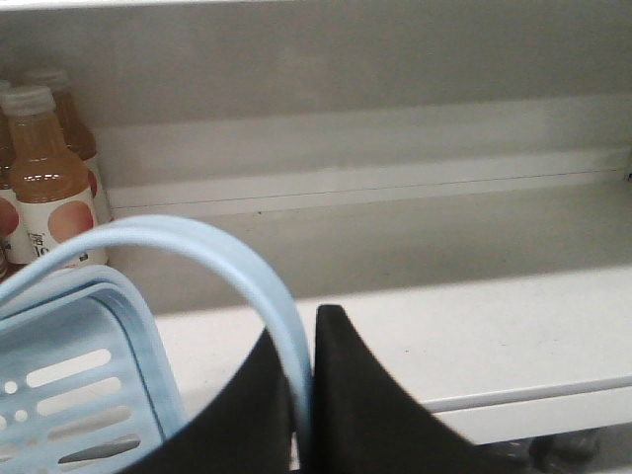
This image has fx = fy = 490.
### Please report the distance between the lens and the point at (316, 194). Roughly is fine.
Maybe 64 cm.

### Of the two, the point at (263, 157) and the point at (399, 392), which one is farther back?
The point at (263, 157), it's more distant.

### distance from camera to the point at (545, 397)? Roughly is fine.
I'd say 37 cm.

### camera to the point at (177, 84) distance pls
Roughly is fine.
About 56 cm.

